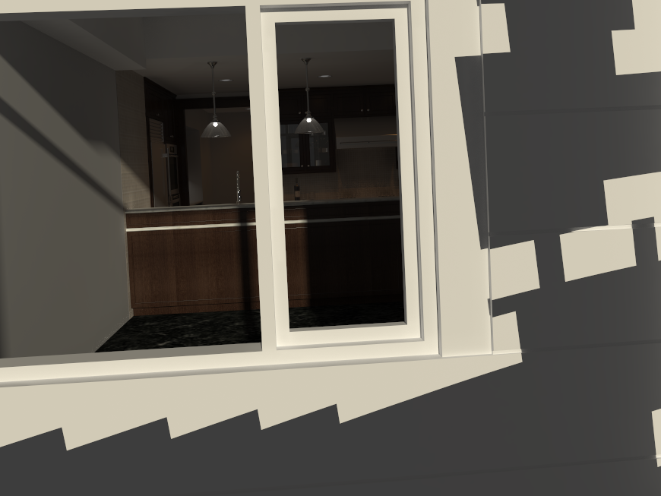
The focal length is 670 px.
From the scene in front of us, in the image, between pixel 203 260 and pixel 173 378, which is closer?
pixel 173 378

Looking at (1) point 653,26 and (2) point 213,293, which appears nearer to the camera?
(1) point 653,26

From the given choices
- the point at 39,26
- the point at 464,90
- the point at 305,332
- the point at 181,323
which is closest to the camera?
the point at 464,90

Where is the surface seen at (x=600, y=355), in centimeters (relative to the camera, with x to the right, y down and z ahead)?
(123, 48, 312)

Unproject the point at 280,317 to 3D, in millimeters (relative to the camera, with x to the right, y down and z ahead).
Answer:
(-229, 314, 3113)

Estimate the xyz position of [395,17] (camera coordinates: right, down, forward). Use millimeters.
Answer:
(297, -1048, 2983)

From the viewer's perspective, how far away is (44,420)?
2943mm

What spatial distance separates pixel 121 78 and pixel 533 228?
200 inches

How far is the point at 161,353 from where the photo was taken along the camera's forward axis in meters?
3.09

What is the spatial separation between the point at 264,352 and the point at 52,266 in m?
2.36

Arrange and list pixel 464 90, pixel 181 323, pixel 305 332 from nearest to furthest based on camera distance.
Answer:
pixel 464 90
pixel 305 332
pixel 181 323

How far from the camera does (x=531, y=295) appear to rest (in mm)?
3054

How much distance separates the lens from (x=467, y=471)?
3.14m

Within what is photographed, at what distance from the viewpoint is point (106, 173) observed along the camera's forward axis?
241 inches

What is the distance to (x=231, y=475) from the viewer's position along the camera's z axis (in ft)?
9.96

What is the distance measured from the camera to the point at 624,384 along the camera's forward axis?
3.15 m

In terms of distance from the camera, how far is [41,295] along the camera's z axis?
4507 mm

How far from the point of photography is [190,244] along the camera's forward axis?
269 inches

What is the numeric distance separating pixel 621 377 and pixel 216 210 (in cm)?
452

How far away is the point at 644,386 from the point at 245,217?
14.5 feet

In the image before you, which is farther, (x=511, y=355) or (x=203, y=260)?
(x=203, y=260)

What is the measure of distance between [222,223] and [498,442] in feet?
14.0

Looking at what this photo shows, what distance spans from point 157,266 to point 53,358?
3.80 metres
